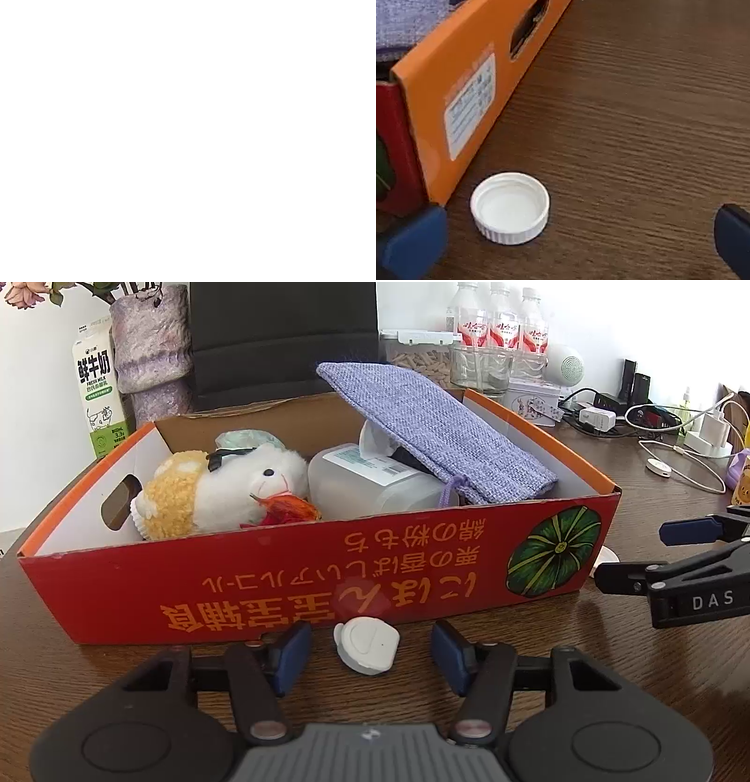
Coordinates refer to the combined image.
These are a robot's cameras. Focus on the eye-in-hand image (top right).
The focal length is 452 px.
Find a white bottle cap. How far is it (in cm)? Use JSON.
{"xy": [511, 207], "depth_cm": 17.0}
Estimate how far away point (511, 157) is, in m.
0.204
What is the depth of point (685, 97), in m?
0.247
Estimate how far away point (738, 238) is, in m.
0.115
